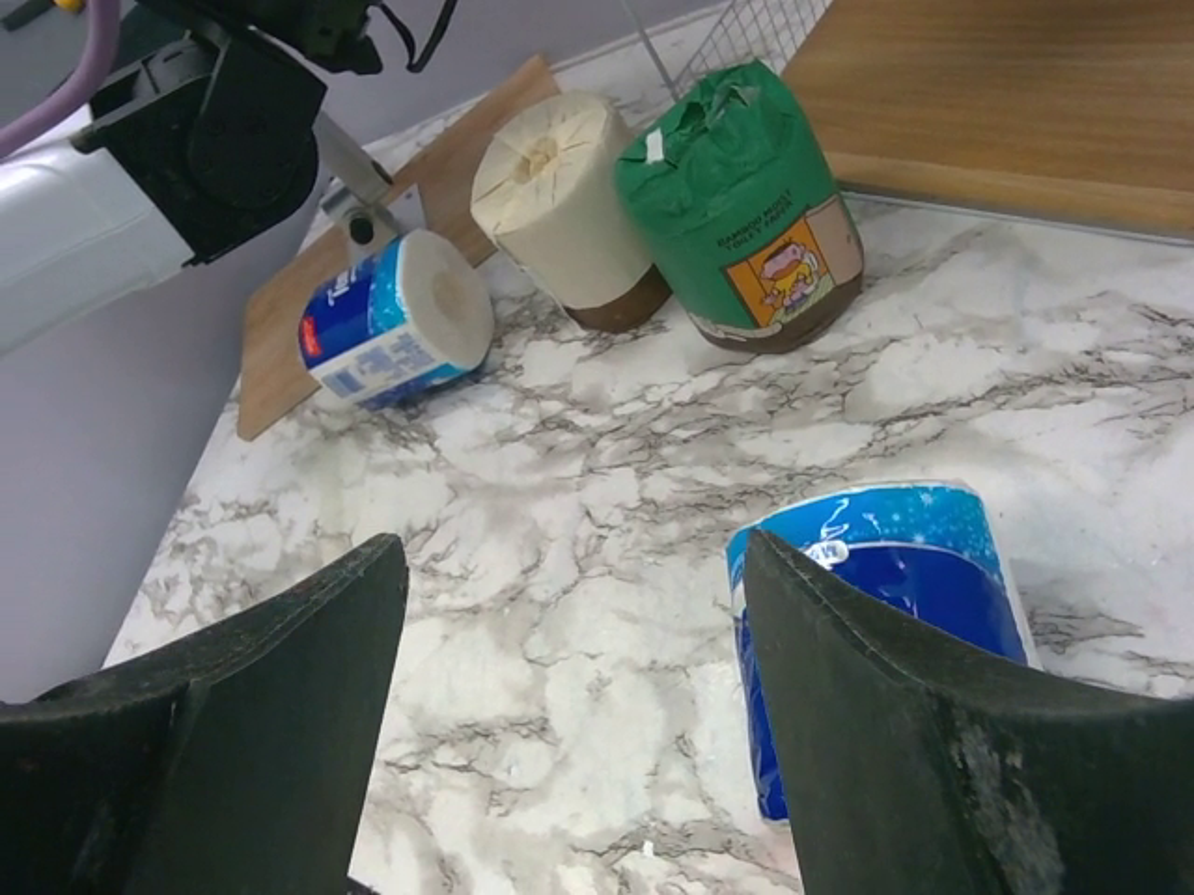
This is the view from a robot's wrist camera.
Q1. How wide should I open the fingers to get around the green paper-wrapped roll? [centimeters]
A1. 9.8

